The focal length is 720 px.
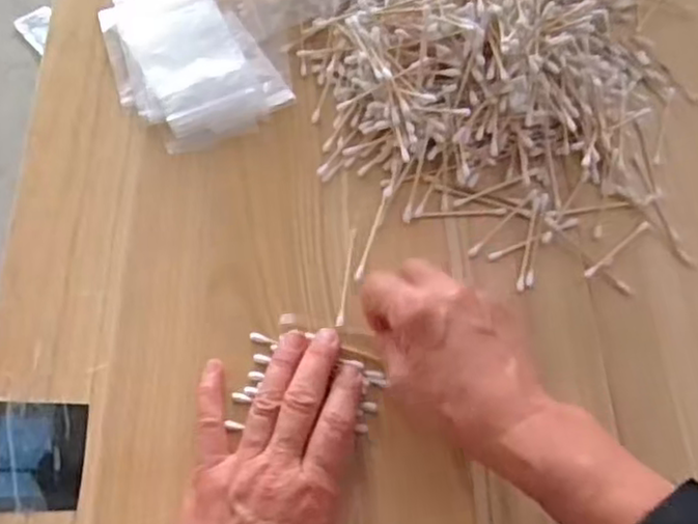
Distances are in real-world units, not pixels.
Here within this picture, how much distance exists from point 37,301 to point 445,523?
0.916 feet

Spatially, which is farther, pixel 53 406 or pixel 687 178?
pixel 687 178

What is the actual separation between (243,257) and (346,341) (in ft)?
0.29

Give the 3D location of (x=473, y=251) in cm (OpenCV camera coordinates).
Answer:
(8.3, -0.7, 49.6)

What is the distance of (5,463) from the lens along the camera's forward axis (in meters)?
0.40

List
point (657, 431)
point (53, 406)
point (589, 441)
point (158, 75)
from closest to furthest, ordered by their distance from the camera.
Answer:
point (589, 441) < point (53, 406) < point (657, 431) < point (158, 75)

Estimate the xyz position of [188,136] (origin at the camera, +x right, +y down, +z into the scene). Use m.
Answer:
(-0.113, -0.088, 0.495)

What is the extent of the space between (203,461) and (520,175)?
28.5 centimetres

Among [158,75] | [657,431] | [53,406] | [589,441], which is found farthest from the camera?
[158,75]

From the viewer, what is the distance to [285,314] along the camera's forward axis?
462mm

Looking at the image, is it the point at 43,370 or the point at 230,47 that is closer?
the point at 43,370

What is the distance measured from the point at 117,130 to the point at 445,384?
0.30 m

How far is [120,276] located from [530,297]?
0.883 feet

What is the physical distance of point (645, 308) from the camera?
49.0 cm

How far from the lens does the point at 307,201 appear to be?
49.8 centimetres

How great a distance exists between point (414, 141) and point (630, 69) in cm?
19.7

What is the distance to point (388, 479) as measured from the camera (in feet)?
1.40

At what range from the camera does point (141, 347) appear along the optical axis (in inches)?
17.29

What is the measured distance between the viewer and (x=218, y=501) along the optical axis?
387 mm

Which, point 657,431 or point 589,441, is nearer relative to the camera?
point 589,441

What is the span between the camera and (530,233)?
0.50 metres

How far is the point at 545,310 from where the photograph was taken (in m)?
0.49

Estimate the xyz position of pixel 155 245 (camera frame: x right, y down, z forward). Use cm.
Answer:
(-12.9, -1.1, 46.6)
